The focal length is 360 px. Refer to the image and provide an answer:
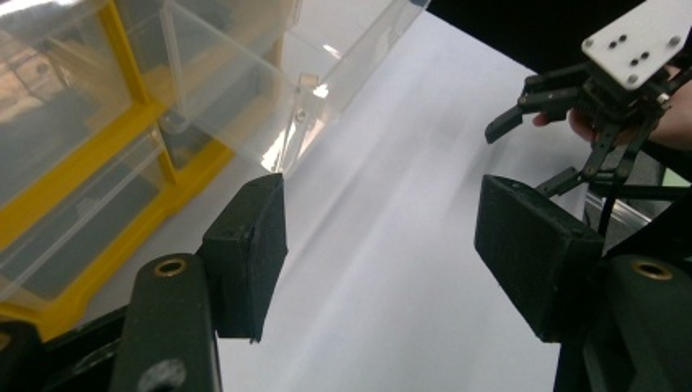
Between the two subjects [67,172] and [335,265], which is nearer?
[67,172]

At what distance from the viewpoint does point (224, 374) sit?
0.25 metres

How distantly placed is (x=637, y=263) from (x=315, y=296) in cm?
25.1

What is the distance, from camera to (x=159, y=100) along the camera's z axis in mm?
201

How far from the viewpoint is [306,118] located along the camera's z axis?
0.15 m

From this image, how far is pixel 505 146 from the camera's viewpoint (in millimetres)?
422

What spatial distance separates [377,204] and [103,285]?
23.3 centimetres

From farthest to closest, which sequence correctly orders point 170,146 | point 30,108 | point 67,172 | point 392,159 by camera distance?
point 392,159 > point 170,146 > point 67,172 > point 30,108

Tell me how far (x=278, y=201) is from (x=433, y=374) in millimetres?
255

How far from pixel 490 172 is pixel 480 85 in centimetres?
13.3

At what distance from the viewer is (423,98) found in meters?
0.43

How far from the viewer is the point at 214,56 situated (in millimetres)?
156

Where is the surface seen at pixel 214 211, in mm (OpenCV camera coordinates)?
(-114, 13, 305)

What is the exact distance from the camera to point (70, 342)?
61 millimetres

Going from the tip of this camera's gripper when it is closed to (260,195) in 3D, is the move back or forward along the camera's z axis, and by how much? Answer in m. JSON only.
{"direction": "back", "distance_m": 0.022}

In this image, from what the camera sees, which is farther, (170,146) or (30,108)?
(170,146)

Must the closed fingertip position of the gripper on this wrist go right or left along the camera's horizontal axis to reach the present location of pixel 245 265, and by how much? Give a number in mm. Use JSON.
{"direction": "left", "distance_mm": 30}

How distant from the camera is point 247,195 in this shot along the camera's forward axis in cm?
9.0

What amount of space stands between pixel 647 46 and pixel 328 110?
26.0cm

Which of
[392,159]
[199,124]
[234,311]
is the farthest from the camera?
[392,159]

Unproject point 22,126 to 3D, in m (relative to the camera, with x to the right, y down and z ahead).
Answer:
(-0.135, -0.029, 0.146)

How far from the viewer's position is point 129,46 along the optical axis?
17.0 cm

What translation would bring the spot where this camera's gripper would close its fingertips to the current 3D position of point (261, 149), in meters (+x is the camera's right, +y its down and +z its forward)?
(-0.057, -0.028, 0.087)

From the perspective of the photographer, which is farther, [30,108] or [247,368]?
[247,368]

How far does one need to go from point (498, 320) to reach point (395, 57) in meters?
0.33

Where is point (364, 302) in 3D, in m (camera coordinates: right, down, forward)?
(0.016, 0.090, 0.300)

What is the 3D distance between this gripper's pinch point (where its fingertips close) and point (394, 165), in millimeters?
269
